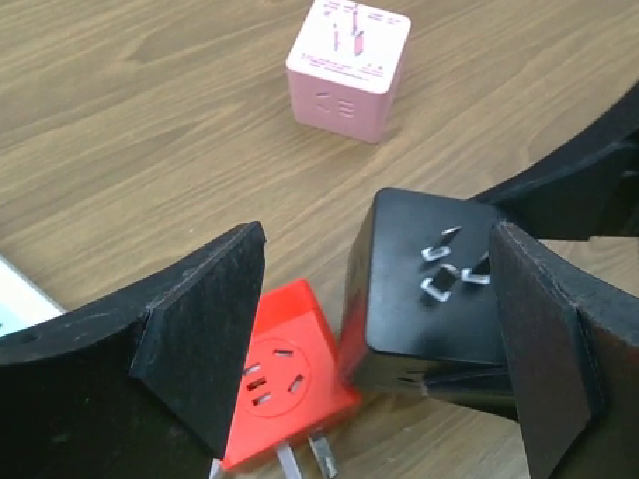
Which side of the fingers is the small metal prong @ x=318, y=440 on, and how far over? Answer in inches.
left: 1.2
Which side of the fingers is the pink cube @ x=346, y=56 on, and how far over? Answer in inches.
left: 0.9
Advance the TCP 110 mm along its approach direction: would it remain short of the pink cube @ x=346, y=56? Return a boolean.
True
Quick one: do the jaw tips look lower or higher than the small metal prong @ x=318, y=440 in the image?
Higher
